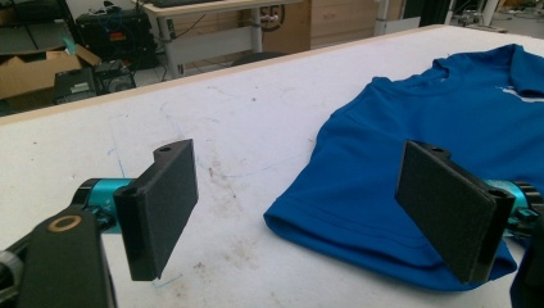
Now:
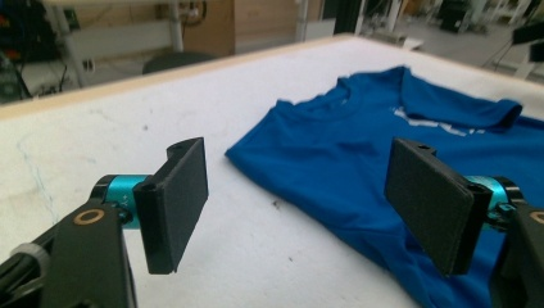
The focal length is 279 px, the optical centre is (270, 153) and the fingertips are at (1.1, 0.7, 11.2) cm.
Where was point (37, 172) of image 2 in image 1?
[178, 127]
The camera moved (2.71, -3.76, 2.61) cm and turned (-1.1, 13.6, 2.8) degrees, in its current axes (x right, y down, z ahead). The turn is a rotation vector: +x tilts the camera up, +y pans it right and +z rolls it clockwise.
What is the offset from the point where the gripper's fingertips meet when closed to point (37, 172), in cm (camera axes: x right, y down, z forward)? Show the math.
Match in image 1: (178, 127)
Lens distortion: small
Corrected for the turn = (178, 127) rotated by (1.1, -13.6, -2.8) degrees = (95, 125)
Shift in x = 95 − 37 = 58 px
Pixels from centre = 95 − 270 = -175 px
Depth = (focal length × move right − pixels from centre × move ahead) / shift = (279 × 2.71 − (-175) × 2.61) / 58 = (756.09 − (-456.75)) / 58 = 1212.84 / 58 = 20.9 cm
Right of the camera ≈ -17.7 cm
Down from the camera ≈ 1.5 cm
From the fingertips = (right, down, depth) − fingertips = (-17.7, 1.5, 20.9) − (1.1, 0.7, 11.2) = (-18.8, 0.8, 9.7) cm
Between the fingers? no
